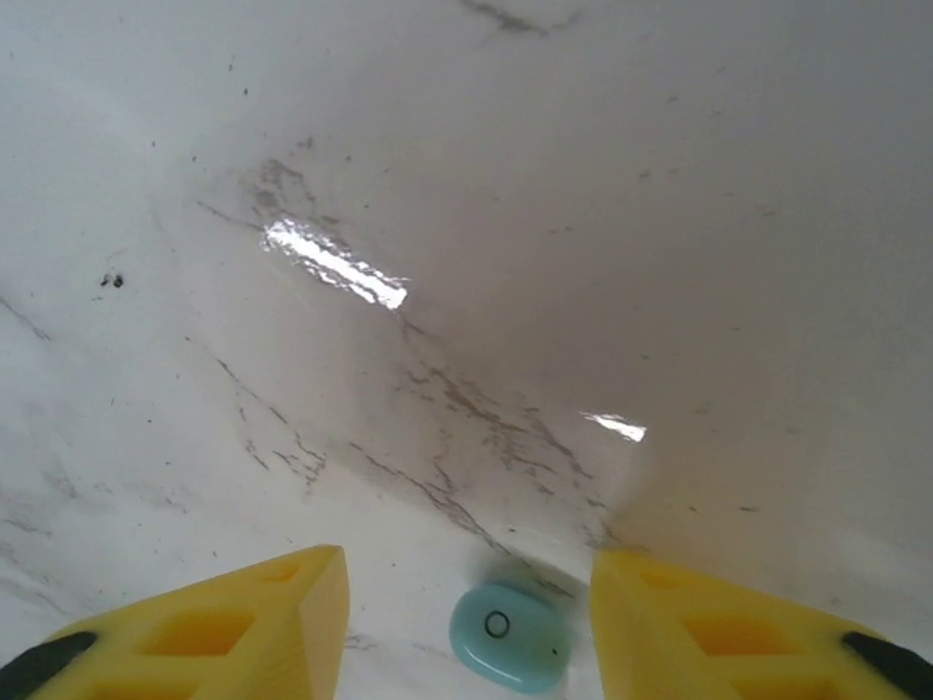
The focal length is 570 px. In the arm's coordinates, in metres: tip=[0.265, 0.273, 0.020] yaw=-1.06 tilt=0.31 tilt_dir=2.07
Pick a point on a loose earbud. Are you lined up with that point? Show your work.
Loose earbud: at (506, 636)
Where the gripper would land: (487, 534)
Error right in the image ~ 0.005 m
Error up in the image ~ -0.013 m
Image right, in the arm's axes = (cos(yaw), sin(yaw)) = (cos(-1.06), sin(-1.06)) = (0.489, -0.872)
Image up, in the arm's axes = (-sin(yaw), cos(yaw)) = (0.872, 0.489)
Move = error right * image right + error up * image up = 0.005 * (0.489, -0.872) + (-0.013) * (0.872, 0.489) = (-0.009, -0.011) m
Goal = tip + move = (0.265, 0.273) + (-0.009, -0.011) = (0.256, 0.262) m
Distance to move = sqrt((-0.009)**2 + (-0.011)**2) = 0.014 m
Lined up (within 0.02 m)? 0.014 < 0.02, so yes
